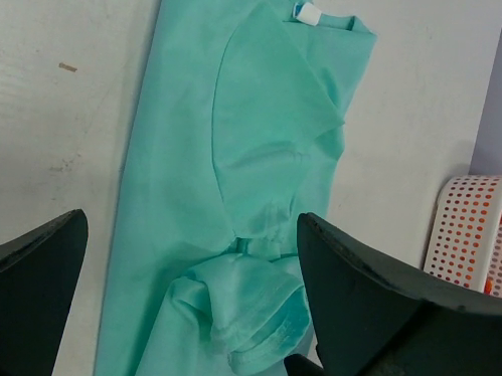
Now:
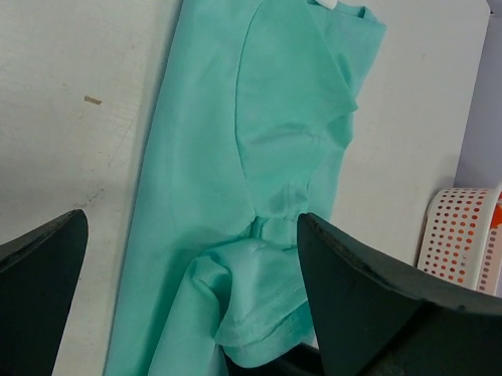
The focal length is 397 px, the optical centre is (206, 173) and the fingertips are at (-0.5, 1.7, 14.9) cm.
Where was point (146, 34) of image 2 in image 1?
[122, 5]
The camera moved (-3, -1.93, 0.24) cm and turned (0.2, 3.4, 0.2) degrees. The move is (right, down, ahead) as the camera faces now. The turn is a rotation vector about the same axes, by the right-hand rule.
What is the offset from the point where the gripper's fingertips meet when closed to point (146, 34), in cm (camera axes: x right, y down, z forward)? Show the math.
Match in image 1: (122, 5)
Lens distortion: small
Without the rotation = (122, 5) rotated by (-0.2, -3.4, -0.2) degrees = (97, 5)
Shift in x = 97 - 146 = -49 px
Pixels from centre = 97 - 206 = -109 px
Depth = (focal length * move right - pixels from centre * move ahead) / shift = (397 * (-3) - (-109) * 0.24) / (-49) = (-1191 - (-26.16)) / (-49) = -1164.84 / (-49) = 23.8 cm
Right of the camera = (x - centre x) * depth / focal length = (146 - 206) * 23.8 / 397 = -3.6 cm
Down from the camera = (y - centre y) * depth / focal length = (34 - 173) * 23.8 / 397 = -8.3 cm
From the fingertips = (right, down, depth) - fingertips = (-3.6, -8.3, 23.8) - (-0.5, 1.7, 14.9) = (-3.1, -10.0, 8.9) cm
Would closing now pinch that exact spot? no
